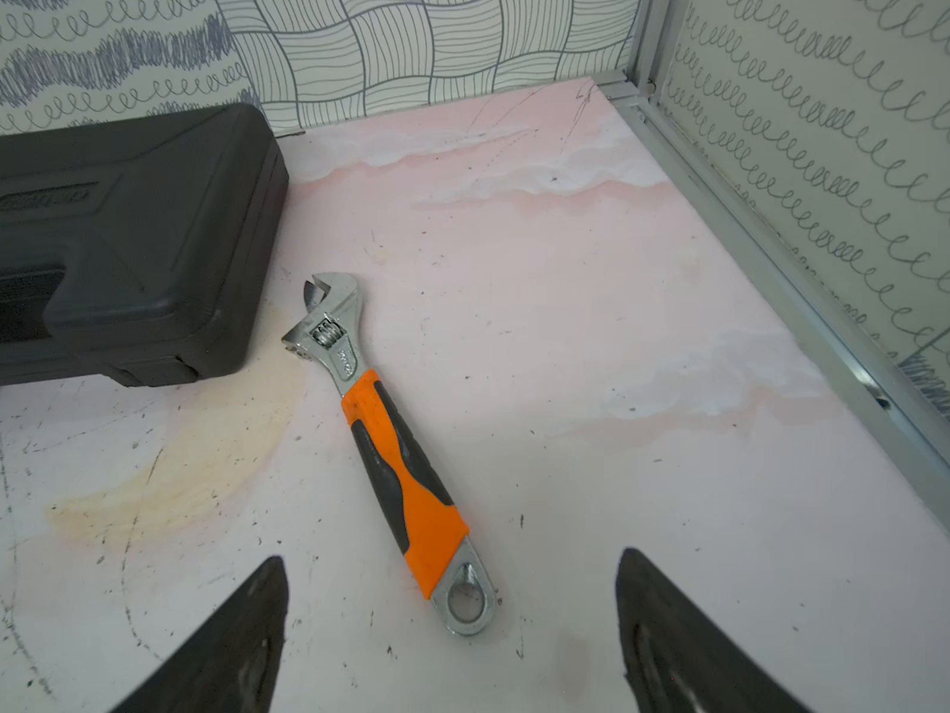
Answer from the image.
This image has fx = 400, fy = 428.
[INFO] offset to the black case located at (x=67, y=236), gripper frame: left by 20.4 cm, up by 4.3 cm, forward by 15.0 cm
